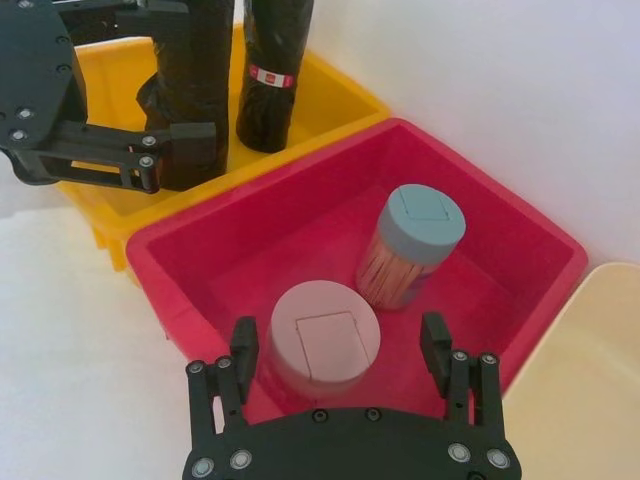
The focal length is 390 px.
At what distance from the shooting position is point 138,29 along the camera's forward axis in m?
0.185

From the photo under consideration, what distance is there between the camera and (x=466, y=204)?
300 millimetres

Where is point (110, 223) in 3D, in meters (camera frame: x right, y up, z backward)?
(-0.109, 0.008, -0.201)

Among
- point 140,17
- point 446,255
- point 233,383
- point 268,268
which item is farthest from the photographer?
point 268,268

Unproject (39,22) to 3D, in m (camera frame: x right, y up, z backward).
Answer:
(-0.118, 0.091, -0.163)

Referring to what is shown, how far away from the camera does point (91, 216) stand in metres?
0.203

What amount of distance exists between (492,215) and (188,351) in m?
0.229

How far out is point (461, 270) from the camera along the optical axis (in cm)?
31.4

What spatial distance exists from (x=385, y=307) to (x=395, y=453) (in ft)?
0.582

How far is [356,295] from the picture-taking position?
18.2cm

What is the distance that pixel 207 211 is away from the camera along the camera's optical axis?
0.216 meters

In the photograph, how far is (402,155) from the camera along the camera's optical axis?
1.052ft

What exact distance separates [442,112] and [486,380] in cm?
23.3

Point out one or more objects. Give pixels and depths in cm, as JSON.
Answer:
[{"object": "red bin", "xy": [260, 230], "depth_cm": 26.6}]

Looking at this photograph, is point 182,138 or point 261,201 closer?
point 182,138

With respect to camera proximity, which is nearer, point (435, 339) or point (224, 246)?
point (435, 339)

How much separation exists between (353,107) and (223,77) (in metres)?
0.128

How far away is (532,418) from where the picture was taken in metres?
0.249
